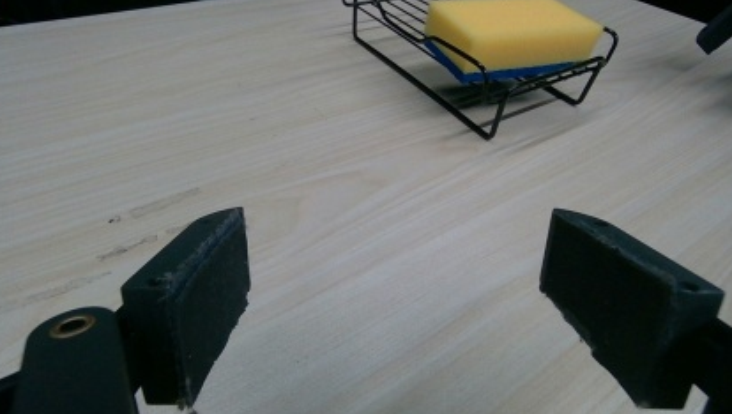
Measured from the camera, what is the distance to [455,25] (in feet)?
0.89

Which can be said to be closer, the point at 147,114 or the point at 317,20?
the point at 147,114

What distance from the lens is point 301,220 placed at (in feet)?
0.74

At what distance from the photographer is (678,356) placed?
66mm

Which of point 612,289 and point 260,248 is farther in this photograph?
point 260,248

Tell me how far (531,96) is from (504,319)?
0.22 metres

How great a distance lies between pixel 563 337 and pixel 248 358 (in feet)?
0.49

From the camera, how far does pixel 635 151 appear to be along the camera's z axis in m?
0.29

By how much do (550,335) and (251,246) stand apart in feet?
0.52

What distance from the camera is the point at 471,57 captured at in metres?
0.26

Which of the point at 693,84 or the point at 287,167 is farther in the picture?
the point at 693,84

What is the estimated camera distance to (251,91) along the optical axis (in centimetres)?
31.6

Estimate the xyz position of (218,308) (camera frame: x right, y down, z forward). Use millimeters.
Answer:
(-32, 22, 83)

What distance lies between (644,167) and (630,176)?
0.059 feet

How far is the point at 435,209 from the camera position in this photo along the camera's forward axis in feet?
0.78

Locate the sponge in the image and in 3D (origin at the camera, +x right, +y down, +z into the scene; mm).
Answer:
(513, 29), at (102, -123, 265)

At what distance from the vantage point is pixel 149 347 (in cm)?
6.6

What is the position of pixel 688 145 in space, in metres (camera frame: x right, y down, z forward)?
(0.251, -0.047, 0.298)
